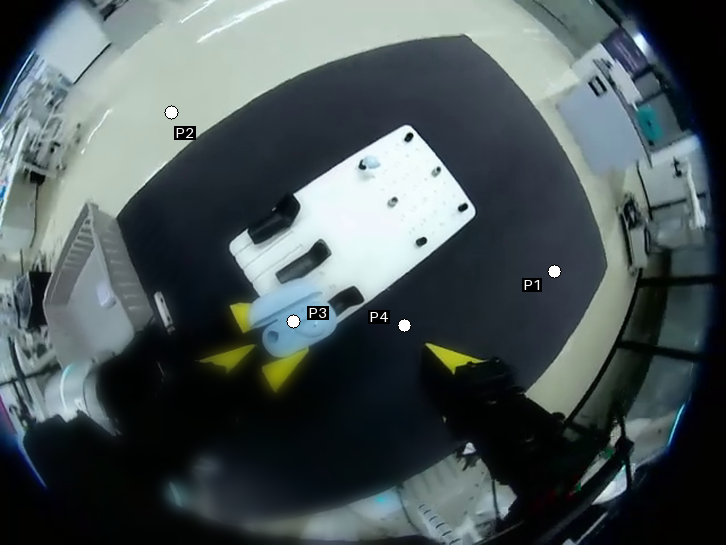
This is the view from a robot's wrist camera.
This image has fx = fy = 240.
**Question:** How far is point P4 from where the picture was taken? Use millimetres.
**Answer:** 287

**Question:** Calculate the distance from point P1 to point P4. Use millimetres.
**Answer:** 297

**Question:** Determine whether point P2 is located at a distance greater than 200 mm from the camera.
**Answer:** Yep

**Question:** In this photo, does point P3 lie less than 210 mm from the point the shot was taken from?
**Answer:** Yep

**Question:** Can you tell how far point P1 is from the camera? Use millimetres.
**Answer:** 307

